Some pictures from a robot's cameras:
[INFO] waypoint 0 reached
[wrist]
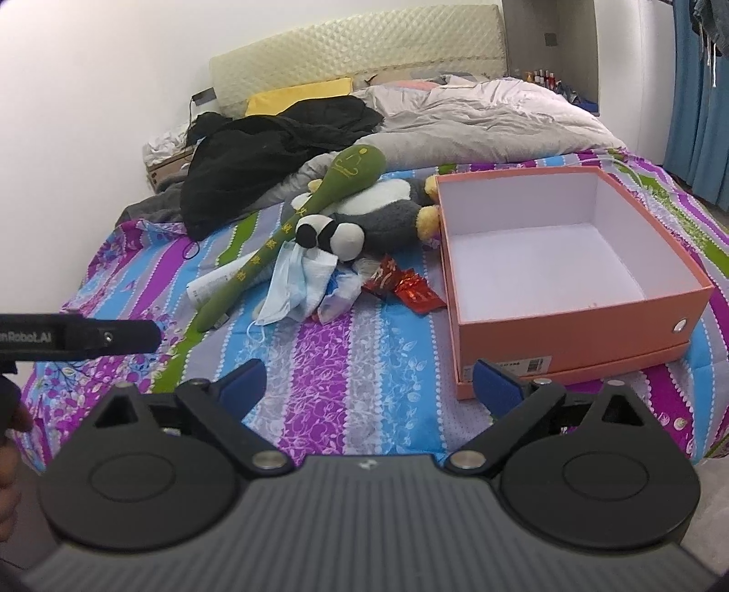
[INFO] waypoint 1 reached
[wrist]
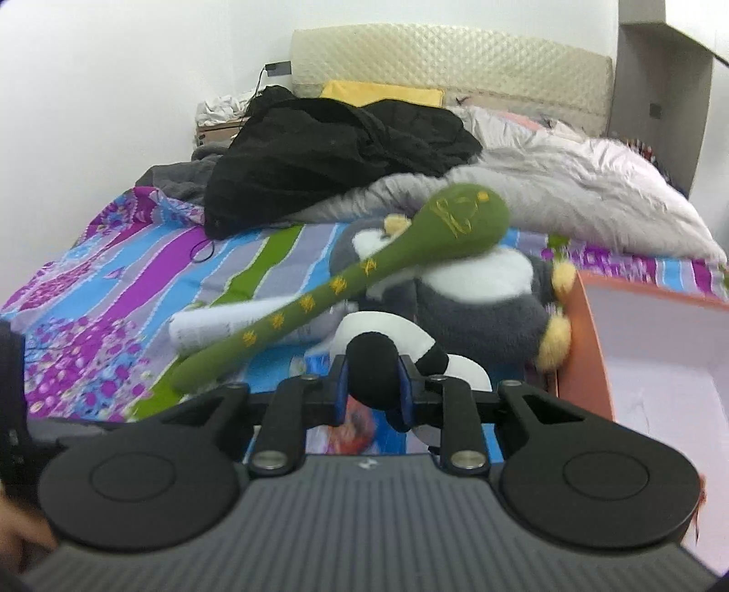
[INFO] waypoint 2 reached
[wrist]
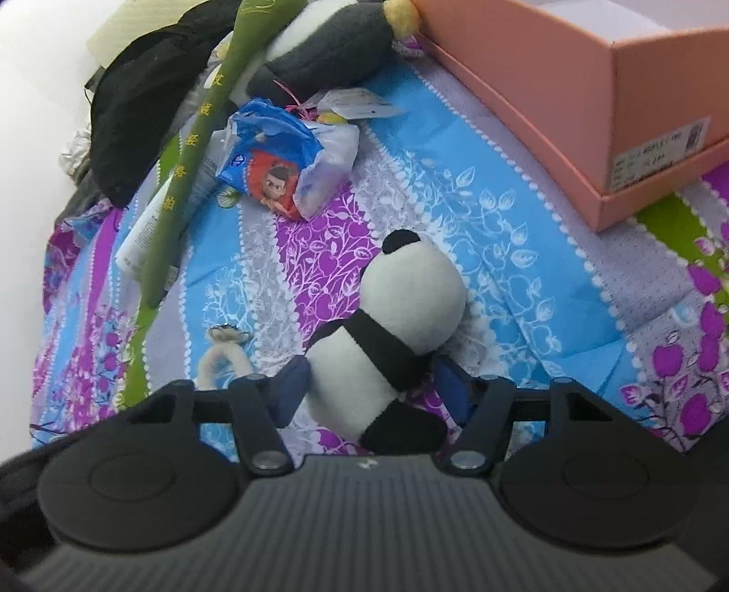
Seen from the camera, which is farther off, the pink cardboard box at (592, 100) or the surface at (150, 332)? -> the surface at (150, 332)
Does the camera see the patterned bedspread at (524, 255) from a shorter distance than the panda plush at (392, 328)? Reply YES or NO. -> NO
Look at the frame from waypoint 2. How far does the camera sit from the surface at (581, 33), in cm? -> 8.4cm
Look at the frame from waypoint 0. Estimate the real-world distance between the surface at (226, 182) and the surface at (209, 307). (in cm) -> 35.8cm
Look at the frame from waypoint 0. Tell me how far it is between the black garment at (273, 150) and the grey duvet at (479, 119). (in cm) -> 62.7cm
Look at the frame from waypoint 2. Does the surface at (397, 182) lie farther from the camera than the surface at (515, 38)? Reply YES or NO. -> YES
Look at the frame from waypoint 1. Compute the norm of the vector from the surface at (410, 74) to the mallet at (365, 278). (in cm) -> 162.7cm
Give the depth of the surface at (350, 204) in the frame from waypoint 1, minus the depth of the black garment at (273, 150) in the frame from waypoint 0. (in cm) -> -14.6cm
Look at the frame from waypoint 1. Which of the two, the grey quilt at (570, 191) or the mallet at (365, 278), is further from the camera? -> the grey quilt
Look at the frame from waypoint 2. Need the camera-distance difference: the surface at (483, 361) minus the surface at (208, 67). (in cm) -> -31.1cm
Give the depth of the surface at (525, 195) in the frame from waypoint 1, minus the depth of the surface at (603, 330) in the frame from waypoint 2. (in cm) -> 40.8cm
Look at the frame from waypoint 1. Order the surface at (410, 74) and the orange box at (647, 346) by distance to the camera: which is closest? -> the orange box at (647, 346)
